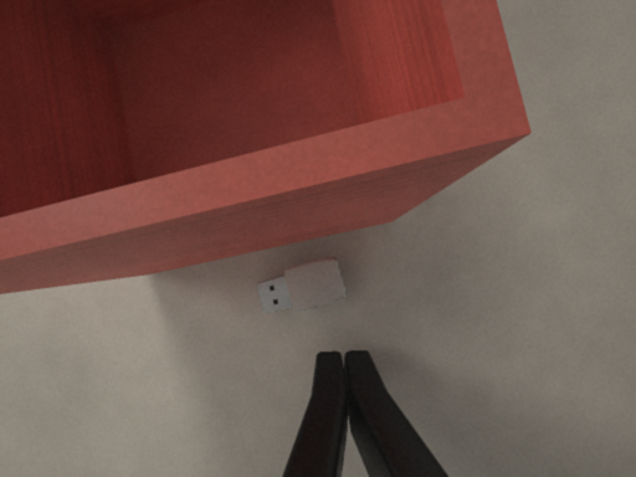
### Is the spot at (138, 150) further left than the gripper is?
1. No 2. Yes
2.

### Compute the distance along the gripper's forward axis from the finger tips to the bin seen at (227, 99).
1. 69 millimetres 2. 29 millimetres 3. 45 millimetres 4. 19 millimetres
3.

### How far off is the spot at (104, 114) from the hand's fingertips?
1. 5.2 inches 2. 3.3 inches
1.

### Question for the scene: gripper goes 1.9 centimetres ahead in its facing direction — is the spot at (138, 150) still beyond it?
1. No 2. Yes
2.

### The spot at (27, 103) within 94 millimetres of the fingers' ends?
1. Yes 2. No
2.

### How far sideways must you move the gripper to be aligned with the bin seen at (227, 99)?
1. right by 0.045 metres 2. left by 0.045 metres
2.

